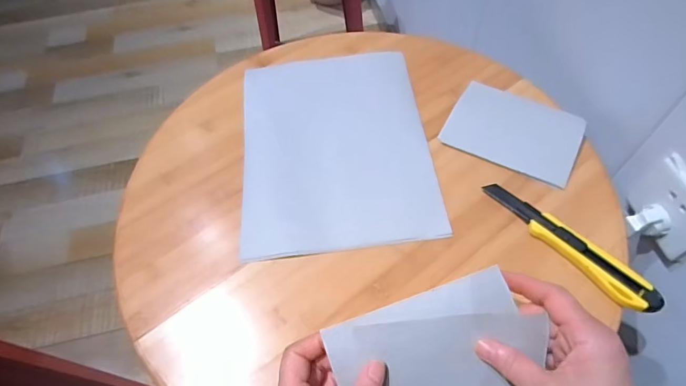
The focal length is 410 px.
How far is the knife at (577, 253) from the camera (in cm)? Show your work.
Opposite edges: (488, 184), (657, 310)
Actual span parallel to the image plane ~ 22.2 cm
Span in pixels = sqrt((657 - 488)**2 + (310 - 184)**2) = 211 px
Depth = focal length * actual span / span in pixels = 410 * 22.2 / 211 = 43.1 cm
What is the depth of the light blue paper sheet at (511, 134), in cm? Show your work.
Opposite edges: (453, 107), (578, 154)
Actual span parallel to the image plane ~ 17.2 cm
Span in pixels = sqrt((578 - 453)**2 + (154 - 107)**2) = 134 px
Depth = focal length * actual span / span in pixels = 410 * 17.2 / 134 = 52.6 cm
